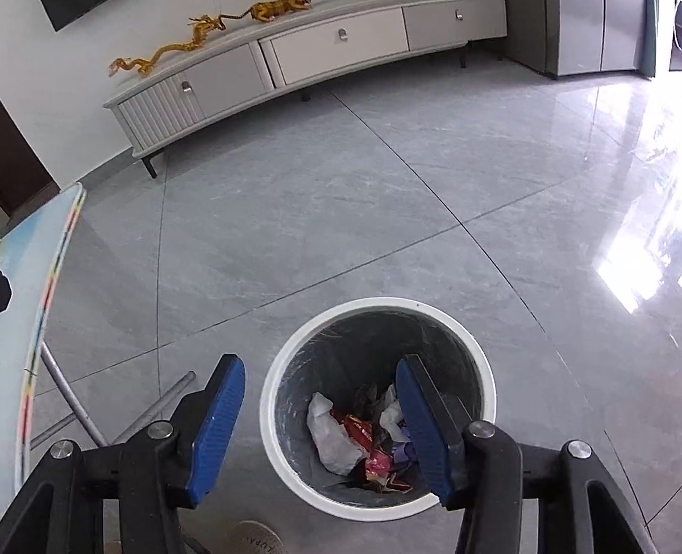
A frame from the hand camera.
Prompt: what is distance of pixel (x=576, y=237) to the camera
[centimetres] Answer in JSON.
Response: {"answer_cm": 72.4}

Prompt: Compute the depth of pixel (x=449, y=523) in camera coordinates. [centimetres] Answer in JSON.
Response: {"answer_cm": 44.0}

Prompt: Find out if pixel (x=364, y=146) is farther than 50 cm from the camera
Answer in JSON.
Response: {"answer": true}

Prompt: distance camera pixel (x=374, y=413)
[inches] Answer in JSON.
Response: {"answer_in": 19.4}

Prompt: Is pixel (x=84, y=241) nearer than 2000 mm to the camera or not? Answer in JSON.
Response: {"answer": true}

